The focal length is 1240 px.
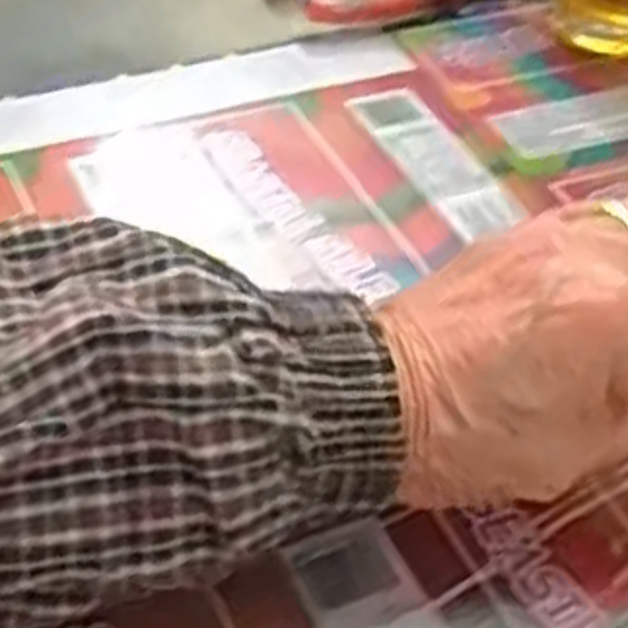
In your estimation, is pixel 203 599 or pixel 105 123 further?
pixel 105 123

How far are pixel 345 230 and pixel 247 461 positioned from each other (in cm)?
16.4

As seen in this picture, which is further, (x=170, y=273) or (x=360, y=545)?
(x=360, y=545)

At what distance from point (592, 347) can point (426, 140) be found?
0.613 feet

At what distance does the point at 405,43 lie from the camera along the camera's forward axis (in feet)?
1.734

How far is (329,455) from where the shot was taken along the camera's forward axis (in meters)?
0.295

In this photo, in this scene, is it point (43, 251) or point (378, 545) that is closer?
point (43, 251)

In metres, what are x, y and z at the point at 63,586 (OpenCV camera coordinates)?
(-0.056, 0.060, 0.280)

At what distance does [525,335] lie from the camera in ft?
1.001

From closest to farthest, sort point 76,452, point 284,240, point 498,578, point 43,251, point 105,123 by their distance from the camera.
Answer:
point 76,452 → point 43,251 → point 498,578 → point 284,240 → point 105,123

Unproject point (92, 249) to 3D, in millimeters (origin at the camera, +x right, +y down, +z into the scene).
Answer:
(-54, -15, 300)

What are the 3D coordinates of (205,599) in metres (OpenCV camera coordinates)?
(-0.028, 0.071, 0.318)

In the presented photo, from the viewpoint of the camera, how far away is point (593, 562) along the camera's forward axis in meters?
0.343

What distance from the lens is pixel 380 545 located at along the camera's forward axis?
0.336m

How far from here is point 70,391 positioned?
0.268 m

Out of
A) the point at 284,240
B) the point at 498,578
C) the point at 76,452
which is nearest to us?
the point at 76,452

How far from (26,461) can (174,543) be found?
0.039 metres

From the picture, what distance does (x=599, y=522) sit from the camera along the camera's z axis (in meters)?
0.352

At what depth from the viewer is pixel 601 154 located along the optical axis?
48.4 cm

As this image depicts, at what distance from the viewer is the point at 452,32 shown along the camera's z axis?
21.26 inches

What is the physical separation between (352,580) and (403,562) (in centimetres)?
1.4

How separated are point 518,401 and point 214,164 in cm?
18.3

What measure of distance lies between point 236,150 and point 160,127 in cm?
3.0
